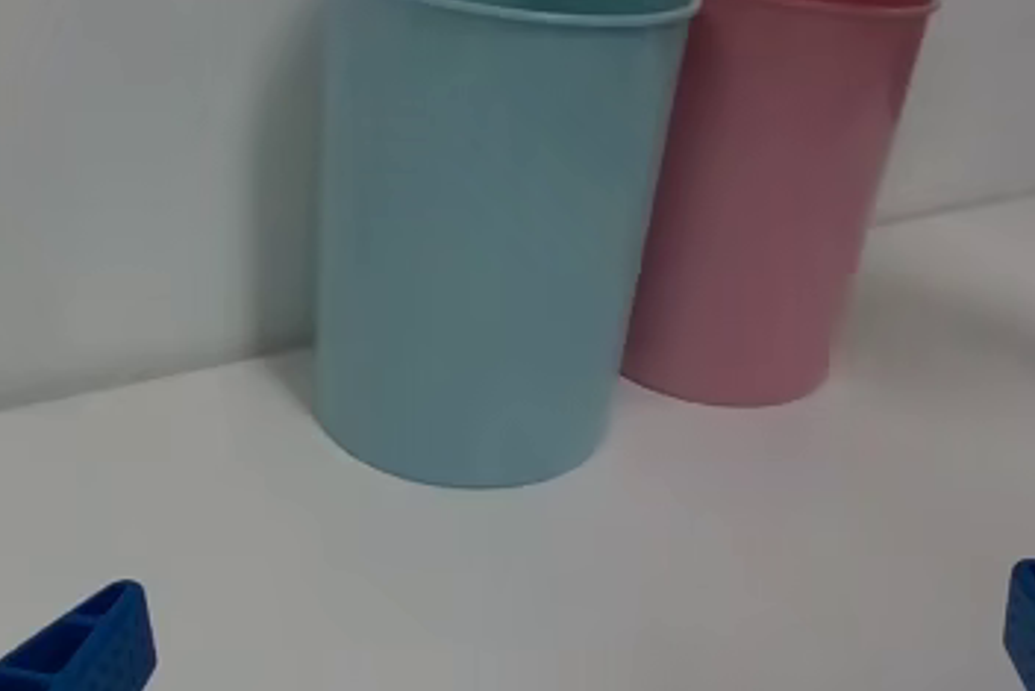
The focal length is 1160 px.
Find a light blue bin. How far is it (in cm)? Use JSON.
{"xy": [489, 172], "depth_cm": 44.7}
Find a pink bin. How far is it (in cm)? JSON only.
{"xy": [786, 107], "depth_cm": 53.4}
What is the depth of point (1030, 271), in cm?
83.3
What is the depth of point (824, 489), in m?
0.537
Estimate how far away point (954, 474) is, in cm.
56.3
